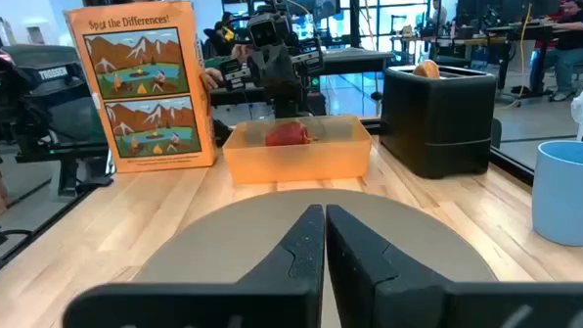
whats closer to the camera the bagel at (428, 70) or the red apple at (289, 135)
Format: JSON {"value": "bagel"}
closest to cam between the point at (123, 115) and the point at (161, 206)? Format: JSON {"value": "point at (161, 206)"}
Please compute the straight-line distance between the point at (205, 115) and the bagel at (428, 70). In cm, please. Format: JSON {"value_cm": 41.3}
quick check: the point at (290, 244) or the point at (474, 64) closer to cam? Format: JSON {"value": "point at (290, 244)"}
Guess how far the point at (205, 115) is from the lens. In cm, please. Format: JSON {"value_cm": 61.4}
How far does the camera sit from the point at (39, 102) (cm)? Format: JSON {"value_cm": 72.6}
Can you tell if the point at (357, 157) is more than 70 cm away from the camera? Format: JSON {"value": false}
